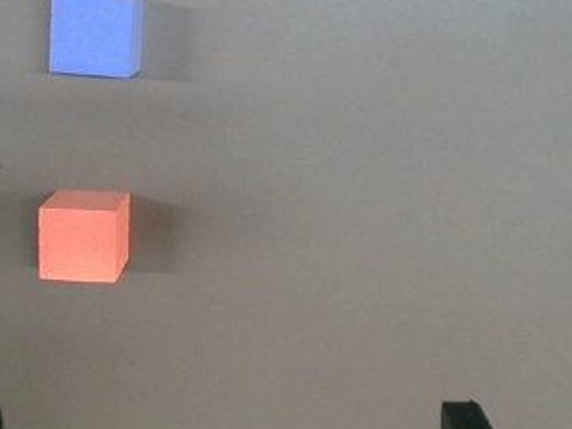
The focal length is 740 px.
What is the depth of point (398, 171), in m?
0.636
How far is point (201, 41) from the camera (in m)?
0.612
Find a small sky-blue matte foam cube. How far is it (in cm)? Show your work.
Pixel: (96, 29)
Endpoints: (49, 31), (141, 38)
Size in pixels = sqrt((141 - 49)^2 + (38 - 31)^2) = 92 px
Actual size: about 6.7 cm
Depth = focal length * actual size / size in pixels = 740 * 6.7 / 92 = 53.9 cm
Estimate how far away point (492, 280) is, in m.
0.657
